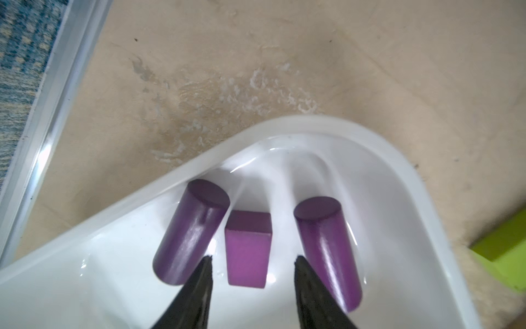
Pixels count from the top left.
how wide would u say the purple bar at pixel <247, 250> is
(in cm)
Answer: It measures about 2.8cm.
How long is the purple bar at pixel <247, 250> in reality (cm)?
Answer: Maybe 5.0cm.
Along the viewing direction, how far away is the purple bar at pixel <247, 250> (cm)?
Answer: That's 11.7cm.
